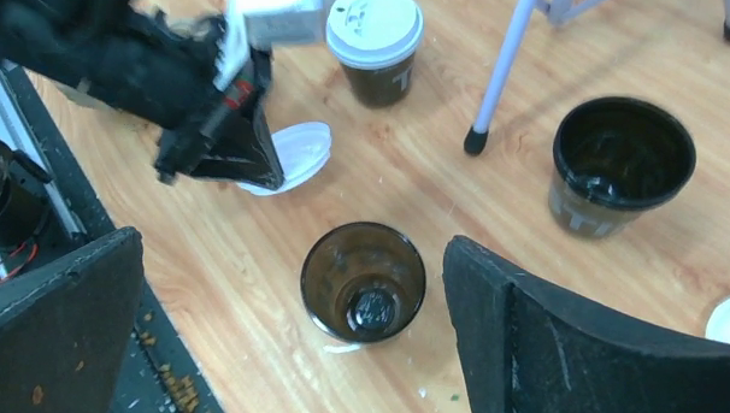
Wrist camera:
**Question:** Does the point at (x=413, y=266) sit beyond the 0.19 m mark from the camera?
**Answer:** Yep

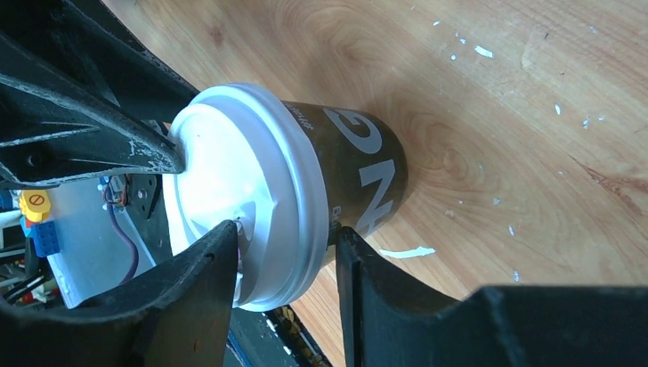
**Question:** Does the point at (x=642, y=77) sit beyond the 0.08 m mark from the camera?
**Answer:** Yep

